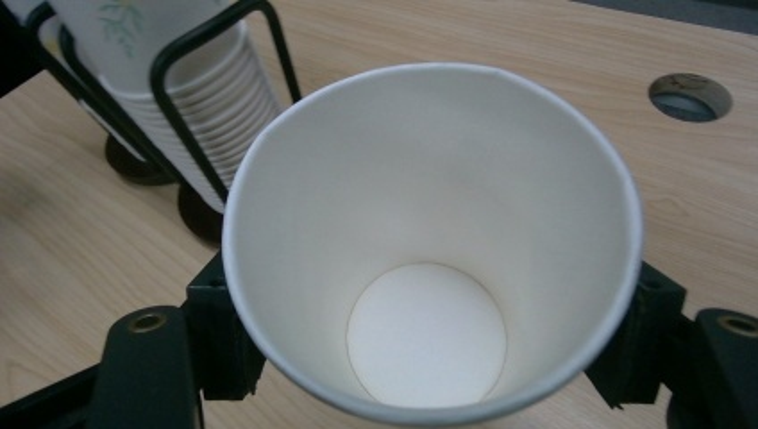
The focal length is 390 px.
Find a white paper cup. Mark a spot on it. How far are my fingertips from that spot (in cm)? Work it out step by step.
Where the fingertips would meet: pixel (409, 236), depth ≈ 11.2 cm
White paper cup: pixel (433, 242), depth ≈ 11.9 cm
Forward = object depth − fingertip depth = 11.9 − 11.2 = 0.7 cm
Right of the fingertips ≈ 0.8 cm
Down from the fingertips ≈ 0.2 cm
Total distance = √(forward² + right² + down²) = √(0.7² + 0.8² + 0.2²) = 1.1 cm
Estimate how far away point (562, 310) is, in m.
0.078
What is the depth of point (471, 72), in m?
0.079
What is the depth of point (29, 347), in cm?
23.6
